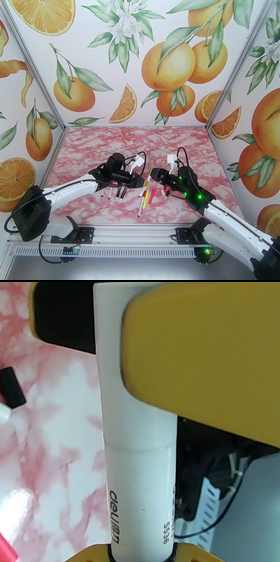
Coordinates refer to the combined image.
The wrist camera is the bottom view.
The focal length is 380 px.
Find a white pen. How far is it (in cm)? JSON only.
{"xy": [140, 502], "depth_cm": 7.1}
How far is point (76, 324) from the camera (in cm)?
9.5
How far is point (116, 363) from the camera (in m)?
0.064
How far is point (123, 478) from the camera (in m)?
0.071
